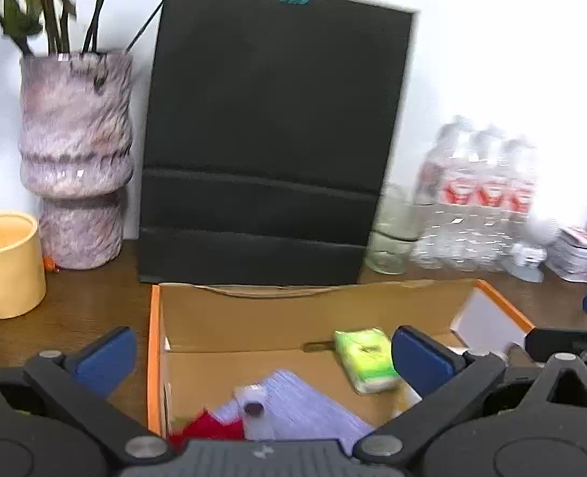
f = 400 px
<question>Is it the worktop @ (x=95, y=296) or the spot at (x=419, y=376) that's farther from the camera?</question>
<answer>the worktop @ (x=95, y=296)</answer>
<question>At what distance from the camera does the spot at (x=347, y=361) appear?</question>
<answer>13.3 inches</answer>
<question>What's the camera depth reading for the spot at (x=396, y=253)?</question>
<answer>20.6 inches</answer>
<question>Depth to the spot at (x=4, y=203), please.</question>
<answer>18.1 inches</answer>
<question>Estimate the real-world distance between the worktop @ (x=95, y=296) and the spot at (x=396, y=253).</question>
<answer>14.7 inches</answer>
